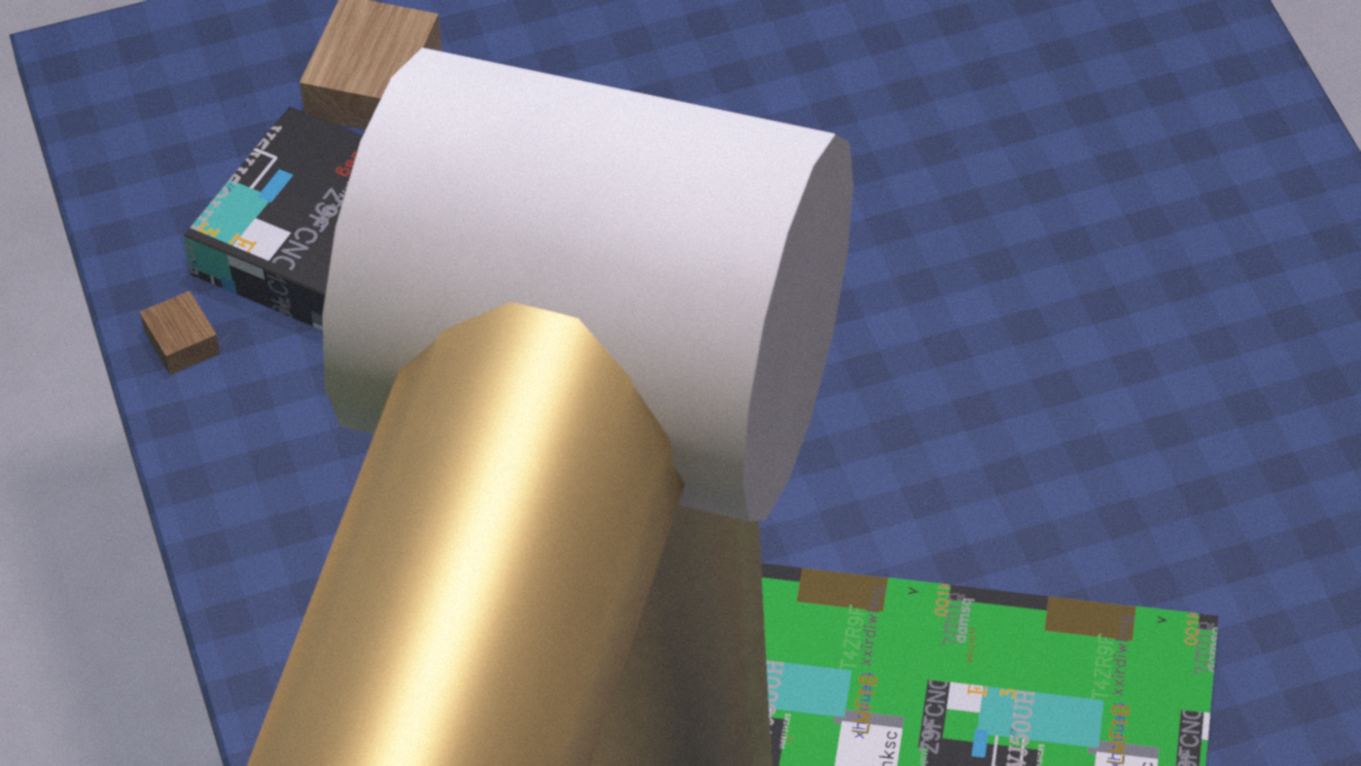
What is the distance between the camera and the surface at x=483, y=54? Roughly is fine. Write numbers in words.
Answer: Six feet.
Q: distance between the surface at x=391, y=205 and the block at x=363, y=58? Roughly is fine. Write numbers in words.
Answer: Three feet.
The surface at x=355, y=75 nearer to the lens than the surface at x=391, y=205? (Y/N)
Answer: N.
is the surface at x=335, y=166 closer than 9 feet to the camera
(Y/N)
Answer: Y.
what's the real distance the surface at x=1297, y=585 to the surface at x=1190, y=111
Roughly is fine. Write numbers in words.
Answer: One foot.
